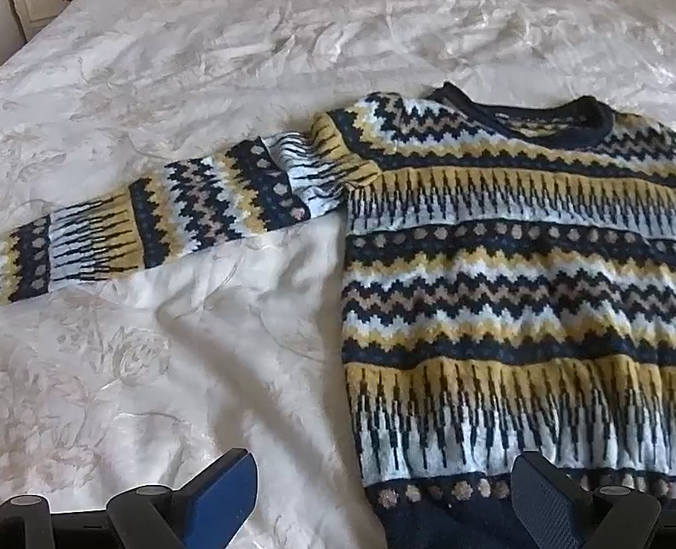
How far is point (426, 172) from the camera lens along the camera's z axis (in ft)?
1.69

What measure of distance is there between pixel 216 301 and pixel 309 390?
11.2 centimetres

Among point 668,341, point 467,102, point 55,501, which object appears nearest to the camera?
point 55,501

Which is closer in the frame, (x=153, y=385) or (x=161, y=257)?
(x=153, y=385)

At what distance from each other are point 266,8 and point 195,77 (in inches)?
9.02

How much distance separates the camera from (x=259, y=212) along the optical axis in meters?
0.48

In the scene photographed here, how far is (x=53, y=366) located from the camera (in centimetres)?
38.1

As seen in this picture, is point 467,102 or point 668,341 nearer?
point 668,341

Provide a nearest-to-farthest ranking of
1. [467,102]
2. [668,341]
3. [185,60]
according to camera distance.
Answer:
1. [668,341]
2. [467,102]
3. [185,60]

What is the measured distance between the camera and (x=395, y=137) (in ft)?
1.80

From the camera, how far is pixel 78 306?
427 mm

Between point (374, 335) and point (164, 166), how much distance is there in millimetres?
273

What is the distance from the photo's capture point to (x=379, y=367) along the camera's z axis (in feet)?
1.22

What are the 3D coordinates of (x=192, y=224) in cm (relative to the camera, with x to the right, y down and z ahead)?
(-12.3, -4.3, 47.3)

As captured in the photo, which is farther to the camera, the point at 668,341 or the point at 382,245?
the point at 382,245

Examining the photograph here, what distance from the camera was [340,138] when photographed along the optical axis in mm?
545

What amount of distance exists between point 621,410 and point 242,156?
392mm

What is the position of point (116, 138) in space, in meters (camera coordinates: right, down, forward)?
(-0.239, -0.149, 0.576)

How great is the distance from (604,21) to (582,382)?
704mm

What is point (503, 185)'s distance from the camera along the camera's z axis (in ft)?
1.64

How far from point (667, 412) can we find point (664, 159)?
1.015 ft

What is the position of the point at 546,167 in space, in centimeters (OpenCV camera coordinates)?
(19.6, -10.5, 51.6)

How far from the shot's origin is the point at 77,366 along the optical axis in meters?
0.38
